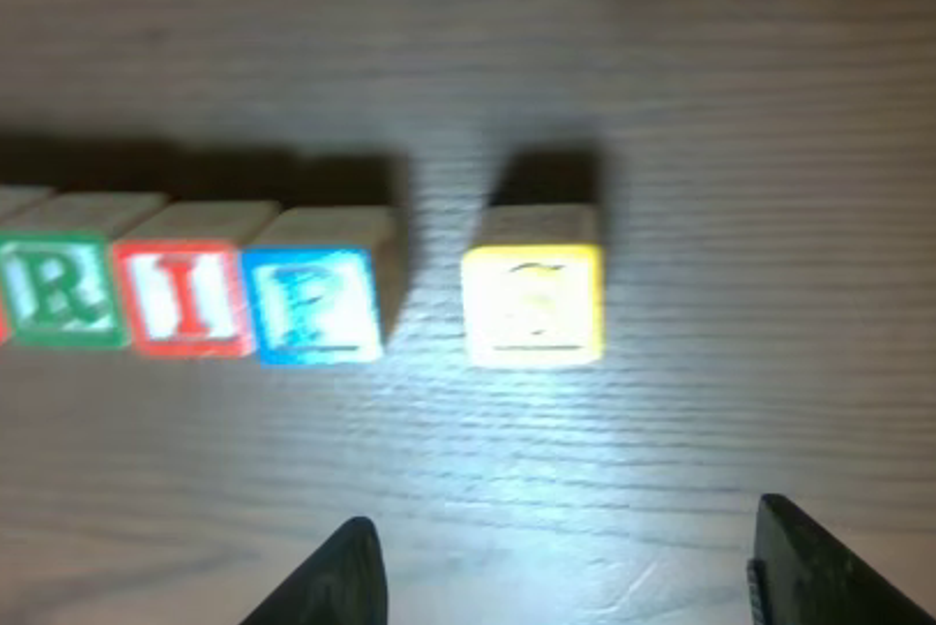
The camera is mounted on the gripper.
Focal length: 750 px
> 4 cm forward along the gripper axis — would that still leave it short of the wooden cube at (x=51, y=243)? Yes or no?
yes
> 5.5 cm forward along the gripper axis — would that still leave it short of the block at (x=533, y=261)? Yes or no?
yes
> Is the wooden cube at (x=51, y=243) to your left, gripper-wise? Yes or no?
yes
